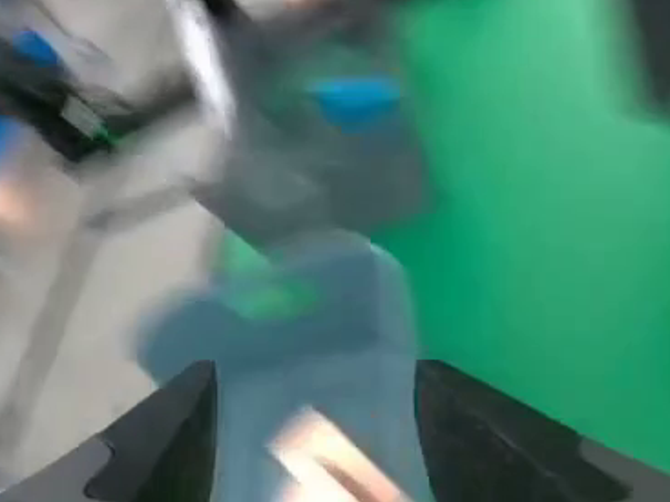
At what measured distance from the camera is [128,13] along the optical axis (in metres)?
3.541

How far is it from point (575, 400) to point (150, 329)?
7.69 inches

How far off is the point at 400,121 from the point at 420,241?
68 millimetres

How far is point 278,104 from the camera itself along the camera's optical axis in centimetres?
48.2

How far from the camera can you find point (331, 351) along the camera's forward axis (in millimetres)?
311

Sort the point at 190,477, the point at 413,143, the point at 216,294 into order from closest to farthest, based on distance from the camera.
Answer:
the point at 190,477 → the point at 216,294 → the point at 413,143

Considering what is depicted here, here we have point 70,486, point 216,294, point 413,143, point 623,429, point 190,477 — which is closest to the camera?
point 70,486

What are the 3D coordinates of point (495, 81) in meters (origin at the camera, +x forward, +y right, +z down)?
(0.389, 0.097, -0.104)

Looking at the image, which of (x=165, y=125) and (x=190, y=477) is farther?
(x=165, y=125)

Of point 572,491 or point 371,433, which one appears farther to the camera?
point 371,433

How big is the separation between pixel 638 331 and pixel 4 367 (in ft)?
7.764

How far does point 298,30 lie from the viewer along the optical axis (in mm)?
452

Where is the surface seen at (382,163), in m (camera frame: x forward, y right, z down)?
(0.326, 0.024, -0.046)

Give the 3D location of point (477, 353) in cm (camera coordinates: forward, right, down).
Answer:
(28.5, 6.5, 4.8)

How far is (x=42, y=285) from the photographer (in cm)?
235.9

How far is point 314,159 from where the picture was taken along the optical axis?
315mm

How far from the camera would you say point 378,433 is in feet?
0.926

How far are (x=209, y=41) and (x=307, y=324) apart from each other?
289 millimetres

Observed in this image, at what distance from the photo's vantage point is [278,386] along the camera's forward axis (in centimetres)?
32.5

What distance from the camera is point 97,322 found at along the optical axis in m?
1.901

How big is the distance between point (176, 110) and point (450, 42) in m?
0.290

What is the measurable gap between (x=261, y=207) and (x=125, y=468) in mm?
281
